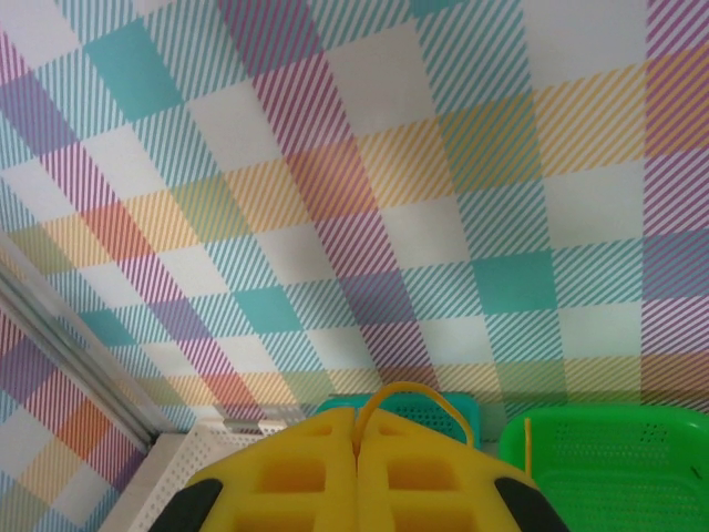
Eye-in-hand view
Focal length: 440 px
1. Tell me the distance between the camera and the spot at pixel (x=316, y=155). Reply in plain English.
481 mm.
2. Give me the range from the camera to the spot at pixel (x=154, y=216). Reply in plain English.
Estimated at 595 mm.
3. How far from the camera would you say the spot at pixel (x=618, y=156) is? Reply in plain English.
It's roughly 404 mm from the lens.
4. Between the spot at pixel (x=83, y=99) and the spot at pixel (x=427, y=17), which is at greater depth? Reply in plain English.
The spot at pixel (x=83, y=99) is farther.
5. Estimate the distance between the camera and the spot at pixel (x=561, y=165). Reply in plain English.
About 422 mm.
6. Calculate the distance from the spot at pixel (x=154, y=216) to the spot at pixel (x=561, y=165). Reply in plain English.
It's about 505 mm.
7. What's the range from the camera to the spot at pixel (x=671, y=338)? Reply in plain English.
About 508 mm.
